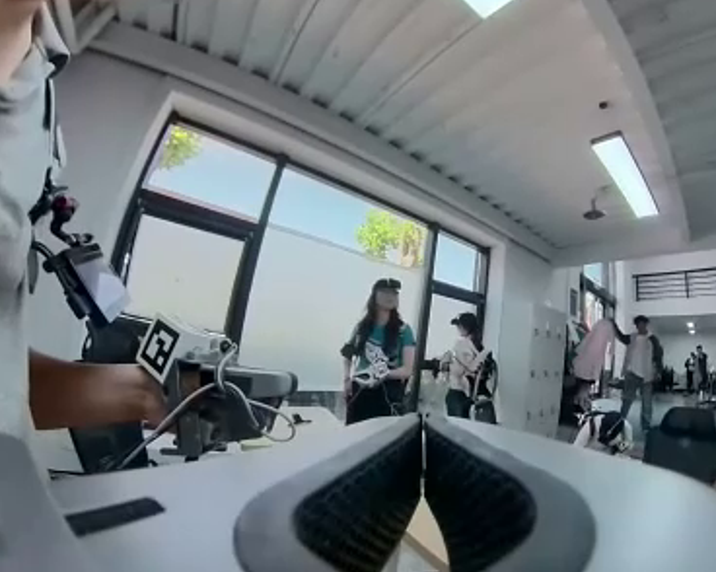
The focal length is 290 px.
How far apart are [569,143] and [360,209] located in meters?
1.91

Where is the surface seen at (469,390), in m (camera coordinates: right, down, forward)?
(0.967, 0.951, 2.434)

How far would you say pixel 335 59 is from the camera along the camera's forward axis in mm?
1636

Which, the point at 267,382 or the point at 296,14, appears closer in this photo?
the point at 267,382

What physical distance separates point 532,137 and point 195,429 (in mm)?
2473

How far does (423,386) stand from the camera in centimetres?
290.2

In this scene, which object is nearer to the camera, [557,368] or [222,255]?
[222,255]

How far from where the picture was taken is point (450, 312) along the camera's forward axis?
10.431ft

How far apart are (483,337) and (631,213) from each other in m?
2.28

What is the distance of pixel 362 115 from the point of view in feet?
7.00

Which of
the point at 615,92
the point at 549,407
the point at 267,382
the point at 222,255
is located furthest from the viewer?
the point at 549,407

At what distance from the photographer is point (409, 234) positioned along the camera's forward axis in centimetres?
300.3

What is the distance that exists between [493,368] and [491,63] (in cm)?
245.2

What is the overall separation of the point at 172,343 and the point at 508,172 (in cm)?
279.2

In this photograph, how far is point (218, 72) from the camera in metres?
1.77

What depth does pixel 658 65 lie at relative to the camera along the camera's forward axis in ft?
2.74

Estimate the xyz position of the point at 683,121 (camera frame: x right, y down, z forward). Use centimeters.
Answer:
(212.6, -112.6, 104.3)

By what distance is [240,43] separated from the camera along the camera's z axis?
64.17 inches

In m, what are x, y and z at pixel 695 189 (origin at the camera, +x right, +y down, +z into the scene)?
(2.993, -0.868, 1.491)

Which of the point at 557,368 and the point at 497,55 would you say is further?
the point at 557,368

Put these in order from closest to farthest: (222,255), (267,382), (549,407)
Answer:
(267,382)
(222,255)
(549,407)

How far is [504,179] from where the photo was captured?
8.147ft

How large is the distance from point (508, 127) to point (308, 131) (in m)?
1.53
